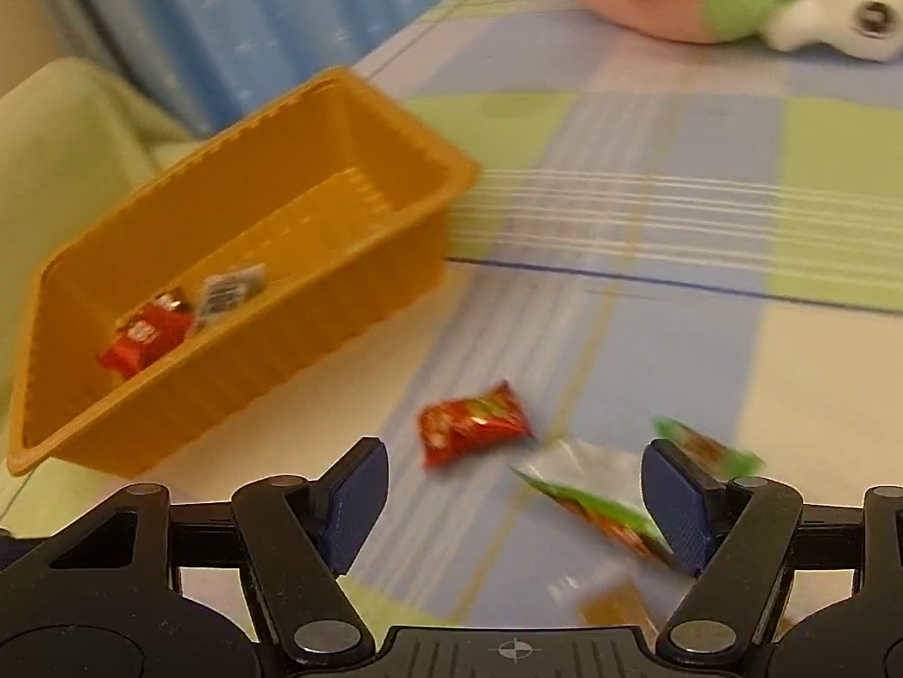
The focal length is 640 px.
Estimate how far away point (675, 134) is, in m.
0.381
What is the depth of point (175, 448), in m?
0.298
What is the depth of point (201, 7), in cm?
96.7
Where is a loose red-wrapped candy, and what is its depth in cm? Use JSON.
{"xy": [471, 422], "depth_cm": 25.6}
